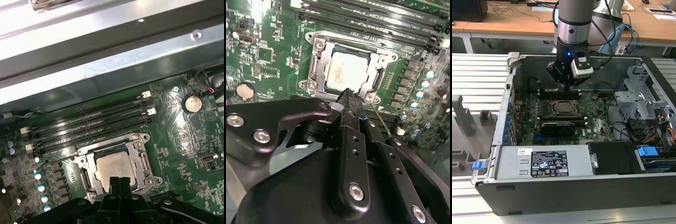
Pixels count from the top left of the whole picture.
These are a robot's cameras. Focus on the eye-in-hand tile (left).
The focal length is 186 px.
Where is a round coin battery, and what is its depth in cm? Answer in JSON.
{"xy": [191, 104], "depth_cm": 22.2}
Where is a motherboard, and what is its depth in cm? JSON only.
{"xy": [183, 149], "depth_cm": 22.7}
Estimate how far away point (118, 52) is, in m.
0.081
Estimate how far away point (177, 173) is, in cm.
22.7
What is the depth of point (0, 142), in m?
0.230
